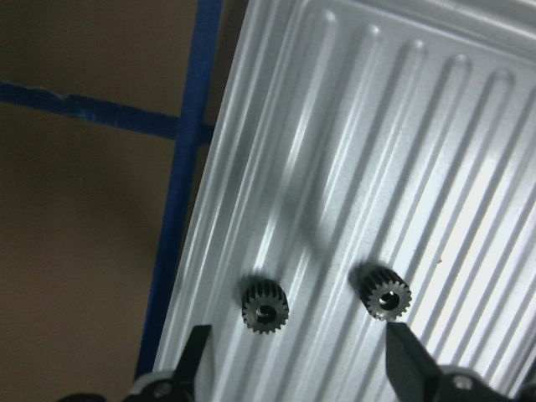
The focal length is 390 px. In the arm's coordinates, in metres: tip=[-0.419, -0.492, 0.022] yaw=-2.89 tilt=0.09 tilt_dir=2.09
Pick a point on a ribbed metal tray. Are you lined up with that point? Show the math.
Ribbed metal tray: at (374, 137)
Going straight down, the gripper lands at: (292, 306)
Gap right in the picture ~ 0.037 m
Gap up in the picture ~ 0.080 m
Picture right, in the arm's axes = (cos(yaw), sin(yaw)) = (cos(-2.89), sin(-2.89)) = (-0.969, -0.249)
Picture up, in the arm's axes = (-sin(yaw), cos(yaw)) = (0.249, -0.969)
Move = gap right * picture right + gap up * picture up = 0.037 * (-0.969, -0.249) + 0.080 * (0.249, -0.969) = (-0.016, -0.087) m
New position = tip + move = (-0.419, -0.492) + (-0.016, -0.087) = (-0.435, -0.579) m
Distance to move = sqrt((-0.016)**2 + (-0.087)**2) = 0.088 m
Lined up (within 0.02 m)? 0.088 >= 0.02, so no
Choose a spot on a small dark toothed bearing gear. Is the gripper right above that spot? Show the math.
Small dark toothed bearing gear: at (265, 305)
Going straight down, the gripper lands at: (292, 306)
Gap right in the picture ~ -0.014 m
Gap up in the picture ~ 0.007 m
Picture right, in the arm's axes = (cos(yaw), sin(yaw)) = (cos(-2.89), sin(-2.89)) = (-0.969, -0.249)
Picture up, in the arm's axes = (-sin(yaw), cos(yaw)) = (0.249, -0.969)
Move = gap right * picture right + gap up * picture up = -0.014 * (-0.969, -0.249) + 0.007 * (0.249, -0.969) = (0.015, -0.003) m
New position = tip + move = (-0.419, -0.492) + (0.015, -0.003) = (-0.404, -0.495) m
Distance to move = sqrt(0.015**2 + (-0.003)**2) = 0.015 m
Lined up (within 0.02 m)? 0.015 < 0.02, so yes
